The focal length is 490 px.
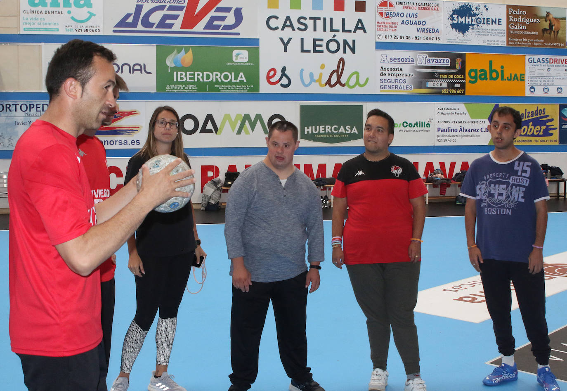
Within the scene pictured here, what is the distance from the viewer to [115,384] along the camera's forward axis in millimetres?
3174

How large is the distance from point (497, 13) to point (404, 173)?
41.6 ft

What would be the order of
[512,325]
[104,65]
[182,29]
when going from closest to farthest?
[104,65] < [512,325] < [182,29]

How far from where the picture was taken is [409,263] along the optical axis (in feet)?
11.1

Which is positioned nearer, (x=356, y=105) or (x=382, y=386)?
(x=382, y=386)

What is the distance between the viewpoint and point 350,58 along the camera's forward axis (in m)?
13.2

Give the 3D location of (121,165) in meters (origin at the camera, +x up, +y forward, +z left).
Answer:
(0.75, 12.16, 4.00)

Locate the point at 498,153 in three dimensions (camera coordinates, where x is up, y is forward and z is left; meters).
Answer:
(0.30, 3.51, -1.54)

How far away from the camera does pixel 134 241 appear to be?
10.8 ft

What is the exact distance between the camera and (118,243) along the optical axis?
160 centimetres

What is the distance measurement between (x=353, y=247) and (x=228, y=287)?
8.72 feet

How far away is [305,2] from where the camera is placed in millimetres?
12836

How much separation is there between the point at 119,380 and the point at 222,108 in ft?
32.7

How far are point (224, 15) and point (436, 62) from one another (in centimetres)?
592

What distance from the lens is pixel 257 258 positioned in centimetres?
317

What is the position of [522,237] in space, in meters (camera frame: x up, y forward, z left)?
(-0.28, 3.34, -1.63)

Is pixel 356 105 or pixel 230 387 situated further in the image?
pixel 356 105

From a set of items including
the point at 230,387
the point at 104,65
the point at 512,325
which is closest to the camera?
the point at 104,65

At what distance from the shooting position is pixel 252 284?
3172mm

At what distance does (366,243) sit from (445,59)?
11759 millimetres

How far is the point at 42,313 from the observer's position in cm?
166

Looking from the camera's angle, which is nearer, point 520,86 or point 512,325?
point 512,325

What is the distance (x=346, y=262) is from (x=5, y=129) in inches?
433
